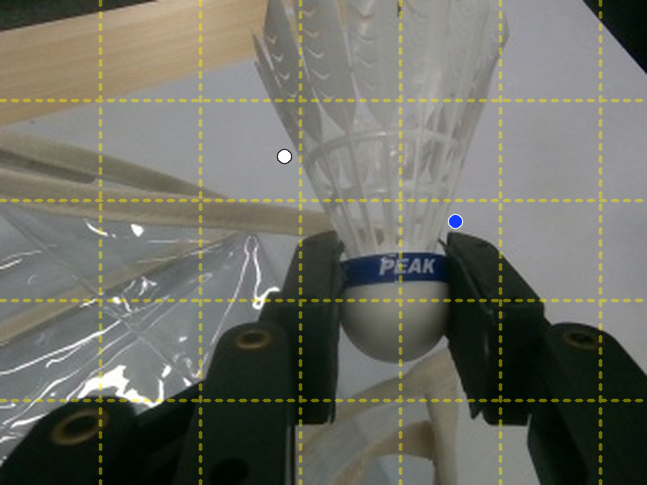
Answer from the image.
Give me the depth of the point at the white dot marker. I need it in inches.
13.8 inches

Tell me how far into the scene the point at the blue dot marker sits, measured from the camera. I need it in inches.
14.3 inches

